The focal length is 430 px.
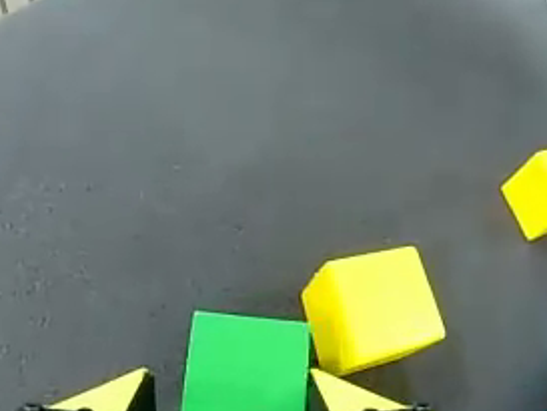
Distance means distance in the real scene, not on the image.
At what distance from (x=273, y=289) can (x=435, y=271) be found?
64mm

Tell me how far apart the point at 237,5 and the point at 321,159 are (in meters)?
0.111

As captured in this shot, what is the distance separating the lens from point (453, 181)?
0.585 feet

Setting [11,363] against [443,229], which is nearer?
[11,363]

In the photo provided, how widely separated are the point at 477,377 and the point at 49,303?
6.03 inches

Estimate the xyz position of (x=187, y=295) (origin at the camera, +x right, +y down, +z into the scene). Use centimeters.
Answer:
(-2.8, 2.9, 13.3)

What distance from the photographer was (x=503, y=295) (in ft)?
0.505

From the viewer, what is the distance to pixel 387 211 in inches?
6.44

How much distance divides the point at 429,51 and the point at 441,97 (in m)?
0.040

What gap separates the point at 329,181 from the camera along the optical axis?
0.166 metres

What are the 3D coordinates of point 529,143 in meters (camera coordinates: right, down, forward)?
(0.145, -0.036, 0.206)

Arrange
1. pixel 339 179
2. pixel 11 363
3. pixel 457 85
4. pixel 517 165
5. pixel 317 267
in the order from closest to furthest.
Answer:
1. pixel 11 363
2. pixel 317 267
3. pixel 339 179
4. pixel 517 165
5. pixel 457 85

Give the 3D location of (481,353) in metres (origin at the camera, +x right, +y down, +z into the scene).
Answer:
(0.080, 0.055, 0.140)

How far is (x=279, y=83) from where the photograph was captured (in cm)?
18.9

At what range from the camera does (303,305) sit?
13.8 centimetres

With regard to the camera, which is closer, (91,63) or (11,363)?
(11,363)

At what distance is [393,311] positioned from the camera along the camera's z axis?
0.109m

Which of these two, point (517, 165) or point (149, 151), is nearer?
point (149, 151)

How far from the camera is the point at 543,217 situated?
0.161m

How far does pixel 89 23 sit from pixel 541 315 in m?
0.259

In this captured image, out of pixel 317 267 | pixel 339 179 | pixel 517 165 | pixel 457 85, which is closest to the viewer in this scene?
pixel 317 267

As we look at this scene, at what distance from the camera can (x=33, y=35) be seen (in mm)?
183

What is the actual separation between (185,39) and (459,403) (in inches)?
7.84
